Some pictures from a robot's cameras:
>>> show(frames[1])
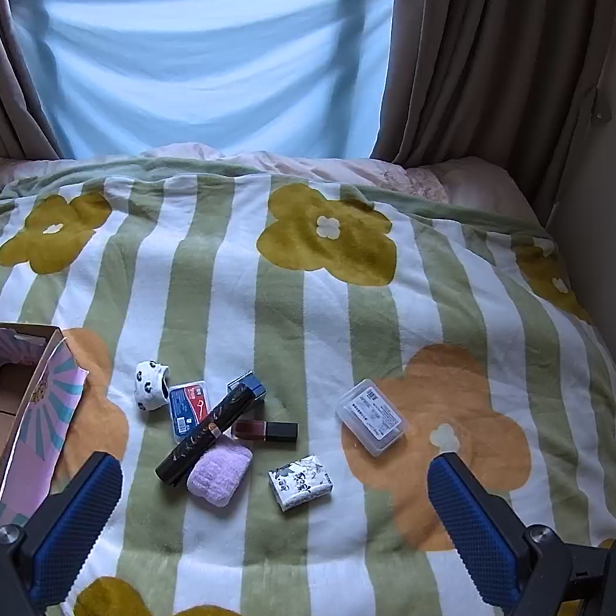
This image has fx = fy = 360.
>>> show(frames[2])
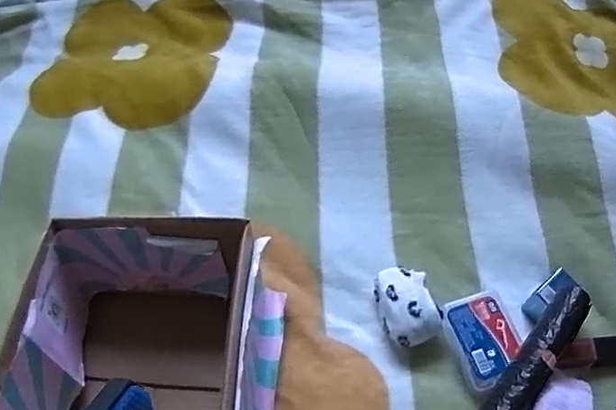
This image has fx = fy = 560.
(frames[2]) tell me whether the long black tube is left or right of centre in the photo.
right
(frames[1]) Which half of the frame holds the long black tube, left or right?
left
